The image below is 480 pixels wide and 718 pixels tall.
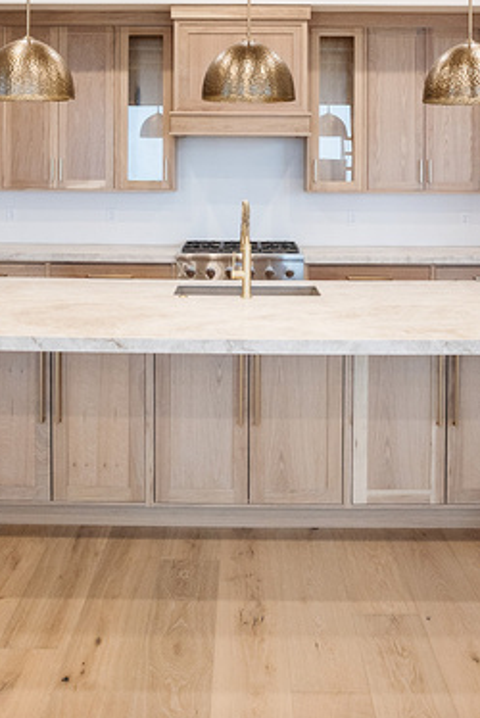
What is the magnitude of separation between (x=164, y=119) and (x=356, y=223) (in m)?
1.46

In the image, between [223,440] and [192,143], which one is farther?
[192,143]

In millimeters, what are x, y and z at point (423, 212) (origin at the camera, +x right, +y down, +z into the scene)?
(1232, -987, 5674)

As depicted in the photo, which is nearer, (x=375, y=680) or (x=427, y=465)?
(x=375, y=680)

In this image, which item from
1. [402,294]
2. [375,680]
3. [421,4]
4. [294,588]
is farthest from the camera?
[421,4]

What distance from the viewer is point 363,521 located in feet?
10.8

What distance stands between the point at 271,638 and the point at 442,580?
0.66 metres

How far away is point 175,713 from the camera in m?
2.25

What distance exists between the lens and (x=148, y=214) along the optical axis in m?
5.70

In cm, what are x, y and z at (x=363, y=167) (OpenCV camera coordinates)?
(78, -121, 530)

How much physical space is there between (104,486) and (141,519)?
0.21 m

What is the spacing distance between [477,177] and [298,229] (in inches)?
47.4

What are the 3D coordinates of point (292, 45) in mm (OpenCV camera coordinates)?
(321, -1904, 4993)

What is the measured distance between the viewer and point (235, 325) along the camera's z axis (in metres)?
2.79

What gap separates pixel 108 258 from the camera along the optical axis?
5.16 metres

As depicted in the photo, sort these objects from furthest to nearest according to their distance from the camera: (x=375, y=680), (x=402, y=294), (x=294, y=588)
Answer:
(x=402, y=294)
(x=294, y=588)
(x=375, y=680)

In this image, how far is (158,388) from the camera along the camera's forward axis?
3.12 metres

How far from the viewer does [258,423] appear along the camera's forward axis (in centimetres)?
315

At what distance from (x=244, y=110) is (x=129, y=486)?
2.71 m

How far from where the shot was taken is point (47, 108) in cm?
525

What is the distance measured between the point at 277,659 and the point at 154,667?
33 cm

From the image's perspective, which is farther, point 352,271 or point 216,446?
point 352,271

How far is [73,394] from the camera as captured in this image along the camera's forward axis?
314 centimetres
